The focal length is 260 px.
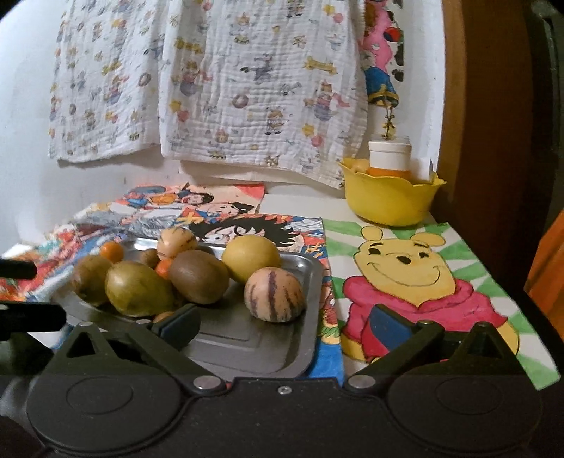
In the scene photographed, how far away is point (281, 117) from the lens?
52.5 centimetres

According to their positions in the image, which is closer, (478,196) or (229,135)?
(478,196)

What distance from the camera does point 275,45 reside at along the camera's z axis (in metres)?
0.454

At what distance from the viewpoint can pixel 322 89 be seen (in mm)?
483

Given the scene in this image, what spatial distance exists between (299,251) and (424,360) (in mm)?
303

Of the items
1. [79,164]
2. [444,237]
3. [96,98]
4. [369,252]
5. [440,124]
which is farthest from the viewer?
[79,164]

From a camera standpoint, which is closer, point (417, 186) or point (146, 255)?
point (146, 255)

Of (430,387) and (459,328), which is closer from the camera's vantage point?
(430,387)

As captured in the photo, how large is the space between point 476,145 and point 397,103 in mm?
208

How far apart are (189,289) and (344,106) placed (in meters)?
0.470

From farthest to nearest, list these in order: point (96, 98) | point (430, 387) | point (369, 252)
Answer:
point (96, 98)
point (369, 252)
point (430, 387)

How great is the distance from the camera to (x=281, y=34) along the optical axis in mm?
440

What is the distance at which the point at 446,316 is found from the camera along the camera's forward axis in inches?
9.51

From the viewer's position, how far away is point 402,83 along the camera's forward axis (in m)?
0.480

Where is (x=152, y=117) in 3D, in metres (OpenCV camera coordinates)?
(-0.332, -0.312, 0.541)

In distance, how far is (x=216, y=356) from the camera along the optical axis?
0.620 feet

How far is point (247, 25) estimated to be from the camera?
433 mm

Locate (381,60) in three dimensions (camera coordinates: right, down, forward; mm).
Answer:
(216, -413, 458)

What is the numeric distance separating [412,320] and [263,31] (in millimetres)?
608

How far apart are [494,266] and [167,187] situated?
85.1 cm

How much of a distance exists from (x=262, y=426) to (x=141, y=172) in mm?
744

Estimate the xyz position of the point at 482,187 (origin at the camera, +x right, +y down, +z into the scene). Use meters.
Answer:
(0.403, -0.114, 0.421)

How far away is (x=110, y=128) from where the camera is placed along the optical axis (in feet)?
1.849
